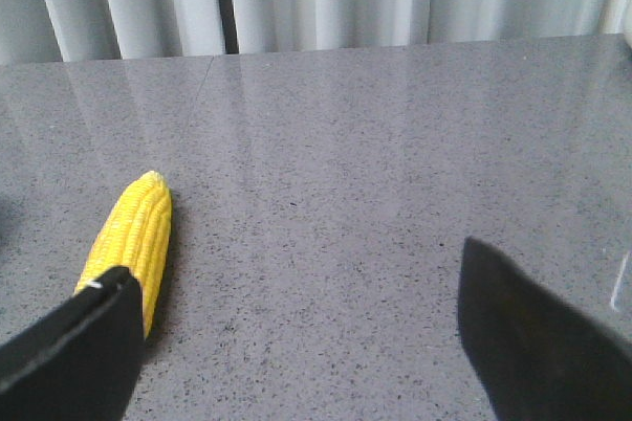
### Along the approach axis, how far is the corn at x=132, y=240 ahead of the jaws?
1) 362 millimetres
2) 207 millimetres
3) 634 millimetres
2

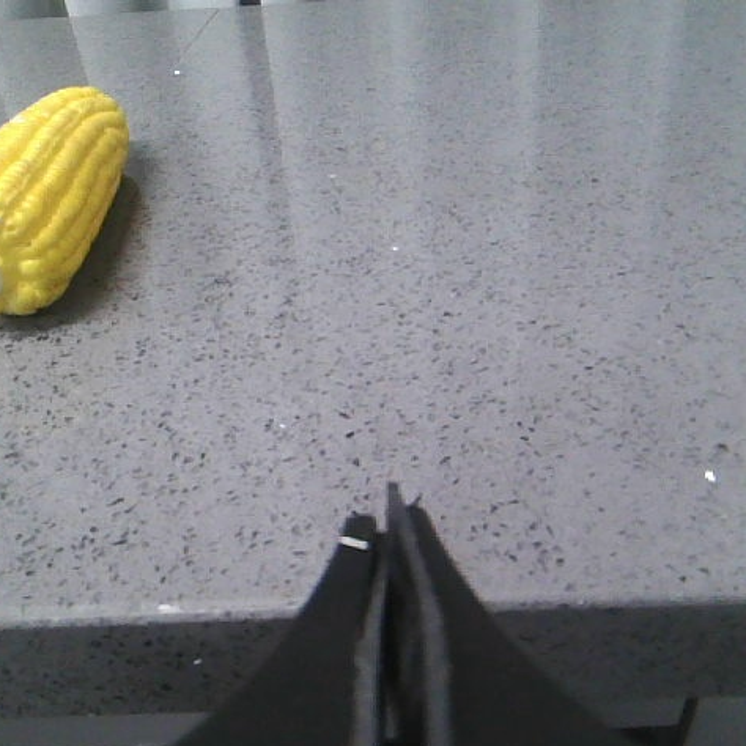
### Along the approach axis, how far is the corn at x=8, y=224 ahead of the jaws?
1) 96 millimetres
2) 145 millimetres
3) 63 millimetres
2

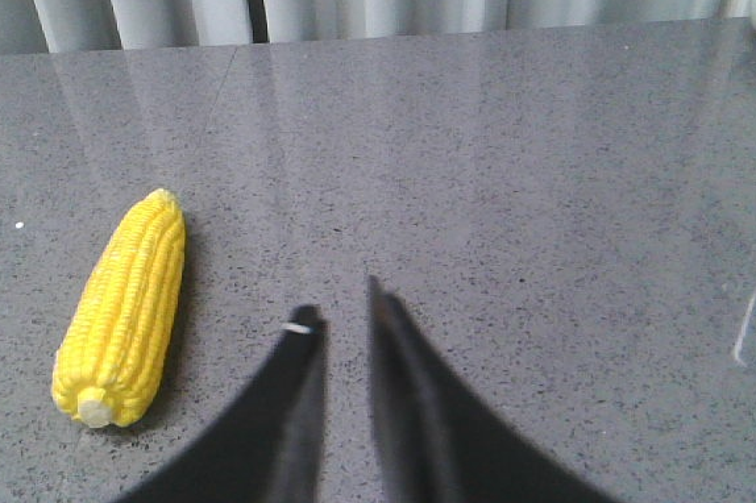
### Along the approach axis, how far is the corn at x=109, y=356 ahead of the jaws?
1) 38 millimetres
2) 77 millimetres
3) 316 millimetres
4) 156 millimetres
4

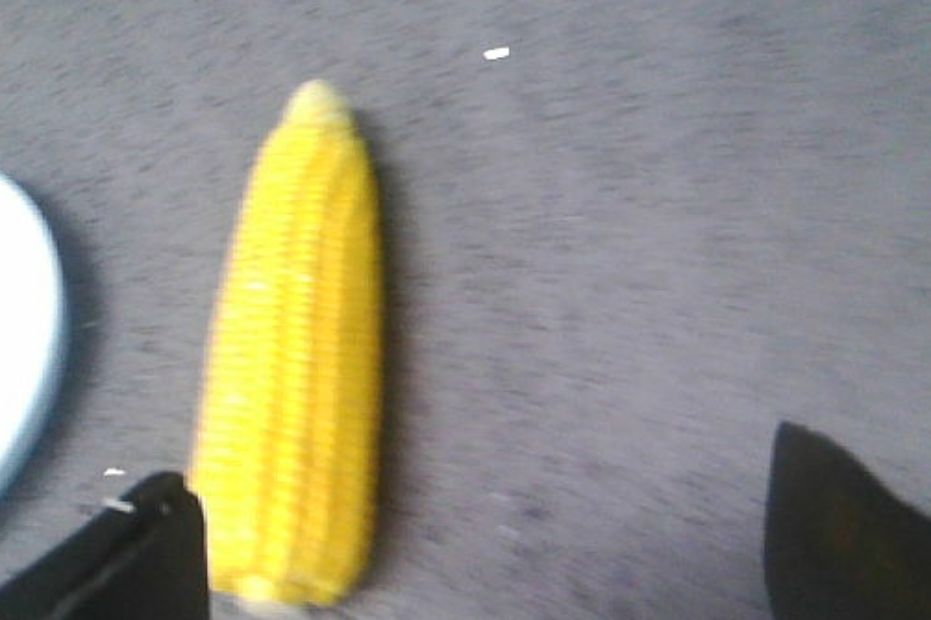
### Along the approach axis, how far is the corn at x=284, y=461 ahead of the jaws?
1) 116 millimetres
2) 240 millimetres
1

